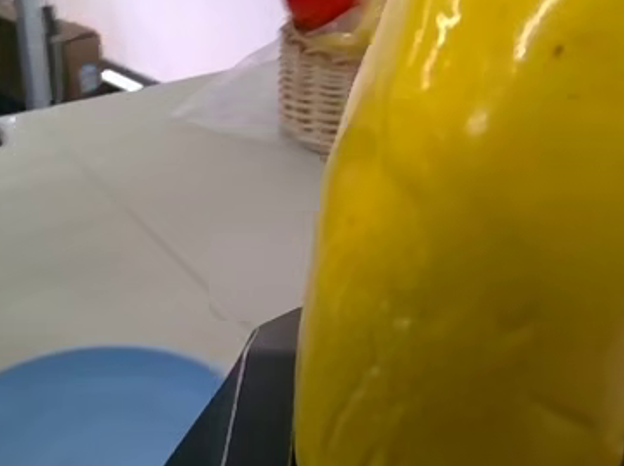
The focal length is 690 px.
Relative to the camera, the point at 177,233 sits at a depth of 54.4 cm.
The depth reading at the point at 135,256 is 51.4 cm.
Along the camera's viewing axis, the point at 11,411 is 36.0 cm out.
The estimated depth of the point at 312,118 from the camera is 63.7 cm.
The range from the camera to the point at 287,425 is 6.3 cm.
